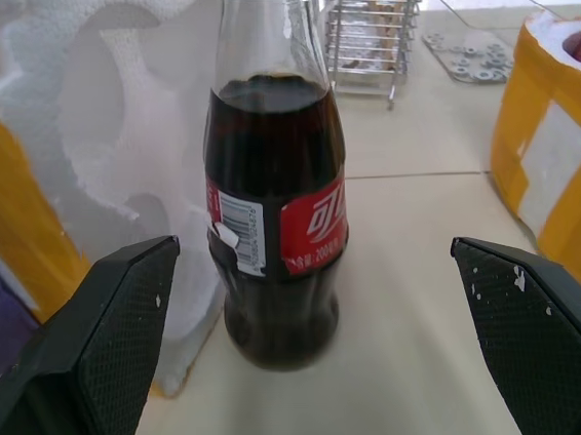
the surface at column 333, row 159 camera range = 14.8cm
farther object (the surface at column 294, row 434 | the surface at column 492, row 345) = the surface at column 294, row 434
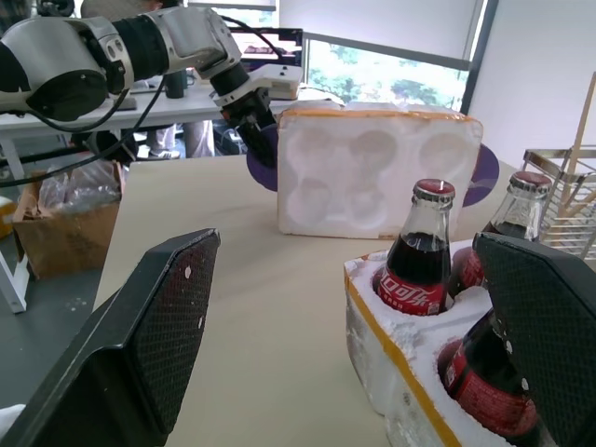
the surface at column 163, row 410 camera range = 6.5cm
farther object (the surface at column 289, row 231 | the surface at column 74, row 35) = the surface at column 289, row 231
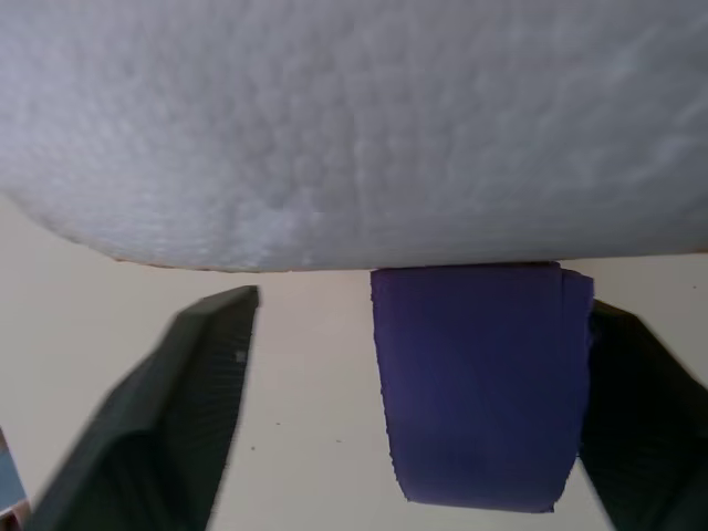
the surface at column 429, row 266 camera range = 7.2cm
